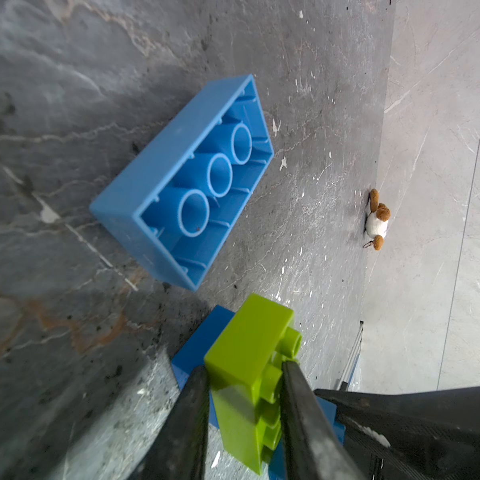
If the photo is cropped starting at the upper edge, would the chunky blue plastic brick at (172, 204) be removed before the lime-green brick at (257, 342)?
yes
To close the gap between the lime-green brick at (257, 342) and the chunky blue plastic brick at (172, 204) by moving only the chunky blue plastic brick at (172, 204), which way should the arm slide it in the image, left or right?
right
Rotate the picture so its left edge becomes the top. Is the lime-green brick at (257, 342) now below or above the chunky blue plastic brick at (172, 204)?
below
